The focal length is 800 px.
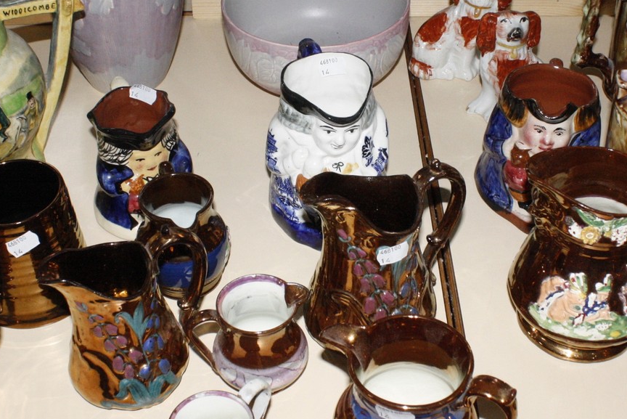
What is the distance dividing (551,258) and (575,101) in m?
0.34

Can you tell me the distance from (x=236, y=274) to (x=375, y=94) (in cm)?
52

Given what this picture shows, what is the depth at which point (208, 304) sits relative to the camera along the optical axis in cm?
121

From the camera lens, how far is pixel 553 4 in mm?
1771

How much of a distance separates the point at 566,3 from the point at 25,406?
137 centimetres

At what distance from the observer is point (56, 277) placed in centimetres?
93

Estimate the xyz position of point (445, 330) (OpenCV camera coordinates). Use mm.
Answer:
(151, 137, 923)

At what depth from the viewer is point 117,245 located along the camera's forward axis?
99 centimetres

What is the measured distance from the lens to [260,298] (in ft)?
3.59

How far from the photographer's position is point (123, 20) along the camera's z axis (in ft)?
4.71

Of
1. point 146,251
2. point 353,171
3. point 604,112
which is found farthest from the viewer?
point 604,112

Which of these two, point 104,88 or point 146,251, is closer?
point 146,251

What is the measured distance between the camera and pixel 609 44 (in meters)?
1.70

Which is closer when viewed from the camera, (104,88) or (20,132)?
(20,132)

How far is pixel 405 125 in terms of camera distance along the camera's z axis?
151cm

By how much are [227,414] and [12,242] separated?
36 centimetres

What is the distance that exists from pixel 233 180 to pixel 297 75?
0.26 metres

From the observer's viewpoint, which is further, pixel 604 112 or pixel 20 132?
pixel 604 112

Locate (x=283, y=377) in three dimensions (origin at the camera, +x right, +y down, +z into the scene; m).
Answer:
(-0.04, 0.22, 1.06)

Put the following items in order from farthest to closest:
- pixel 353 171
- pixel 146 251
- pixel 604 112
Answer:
1. pixel 604 112
2. pixel 353 171
3. pixel 146 251

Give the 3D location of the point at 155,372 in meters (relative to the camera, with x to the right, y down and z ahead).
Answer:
(-0.20, 0.20, 1.03)

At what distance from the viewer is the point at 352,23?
170 cm

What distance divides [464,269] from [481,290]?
0.15 feet
